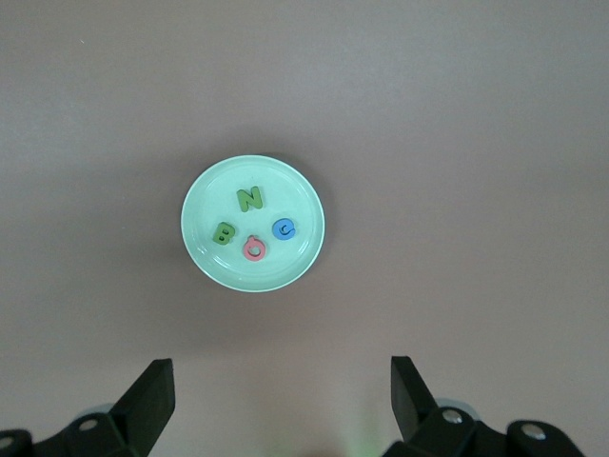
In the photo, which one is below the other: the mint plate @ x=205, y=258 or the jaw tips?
the jaw tips

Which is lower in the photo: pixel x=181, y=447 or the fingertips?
pixel x=181, y=447

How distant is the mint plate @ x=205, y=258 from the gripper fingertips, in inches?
15.4

